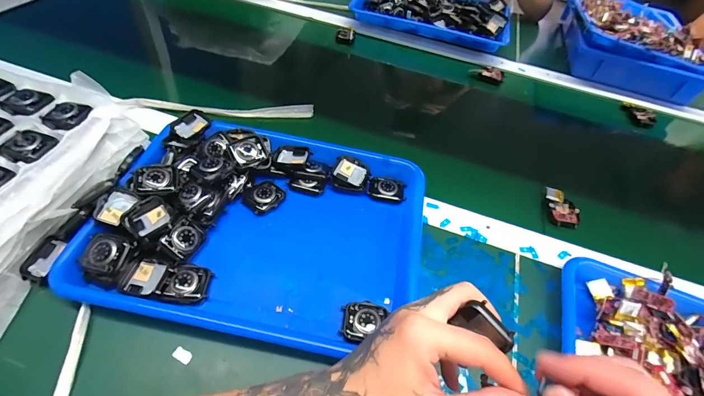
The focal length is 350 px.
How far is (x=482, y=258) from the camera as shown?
0.40 metres

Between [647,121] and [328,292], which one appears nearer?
[328,292]

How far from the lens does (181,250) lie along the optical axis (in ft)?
1.13

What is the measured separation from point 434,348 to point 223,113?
16.97 inches

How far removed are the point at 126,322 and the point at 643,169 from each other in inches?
59.22

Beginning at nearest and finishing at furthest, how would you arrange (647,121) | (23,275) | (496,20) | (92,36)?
(23,275) < (647,121) < (496,20) < (92,36)

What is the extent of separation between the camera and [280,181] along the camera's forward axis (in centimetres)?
42.6

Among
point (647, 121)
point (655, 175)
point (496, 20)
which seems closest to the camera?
point (647, 121)

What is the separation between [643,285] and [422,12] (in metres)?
0.61

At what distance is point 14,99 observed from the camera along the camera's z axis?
37.9cm

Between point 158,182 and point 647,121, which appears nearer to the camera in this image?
point 158,182

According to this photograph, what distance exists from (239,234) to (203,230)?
0.121 feet

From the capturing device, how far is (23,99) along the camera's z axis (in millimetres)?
379

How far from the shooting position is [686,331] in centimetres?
33.3

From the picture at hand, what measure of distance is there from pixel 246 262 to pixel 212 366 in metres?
0.10

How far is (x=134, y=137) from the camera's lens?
0.41 meters

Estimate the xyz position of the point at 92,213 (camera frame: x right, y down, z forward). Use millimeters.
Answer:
(-257, 16, 343)

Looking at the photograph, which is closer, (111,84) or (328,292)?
(328,292)

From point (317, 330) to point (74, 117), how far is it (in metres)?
0.34

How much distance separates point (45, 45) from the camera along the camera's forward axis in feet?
2.44

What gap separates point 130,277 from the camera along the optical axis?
33.5cm

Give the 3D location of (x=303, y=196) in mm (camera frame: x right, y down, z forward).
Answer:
(-59, -2, 420)

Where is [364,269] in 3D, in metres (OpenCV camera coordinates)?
(0.014, 0.079, 0.379)
